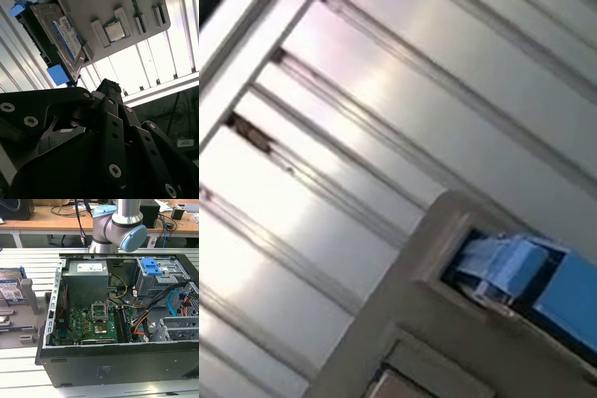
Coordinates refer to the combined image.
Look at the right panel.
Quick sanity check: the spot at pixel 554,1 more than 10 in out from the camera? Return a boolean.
true
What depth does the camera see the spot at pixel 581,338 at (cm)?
21.6
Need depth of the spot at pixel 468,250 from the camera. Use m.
0.322
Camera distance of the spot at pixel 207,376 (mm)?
371
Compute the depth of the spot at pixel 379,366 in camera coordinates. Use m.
0.364
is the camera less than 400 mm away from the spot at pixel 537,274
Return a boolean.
true
